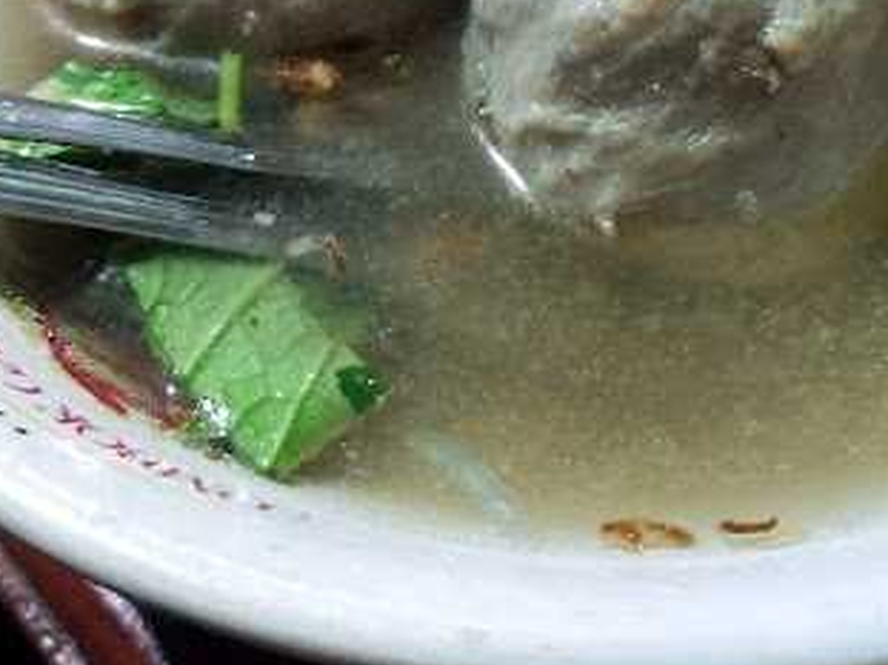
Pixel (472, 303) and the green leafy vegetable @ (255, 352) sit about 0.026 m from each other.
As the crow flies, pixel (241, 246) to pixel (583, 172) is 0.037 m.
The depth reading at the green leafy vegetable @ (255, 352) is 0.254 m.
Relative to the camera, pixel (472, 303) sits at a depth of 0.270 m.
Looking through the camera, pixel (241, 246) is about 0.267 m away.
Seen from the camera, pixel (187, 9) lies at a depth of 0.285 m.
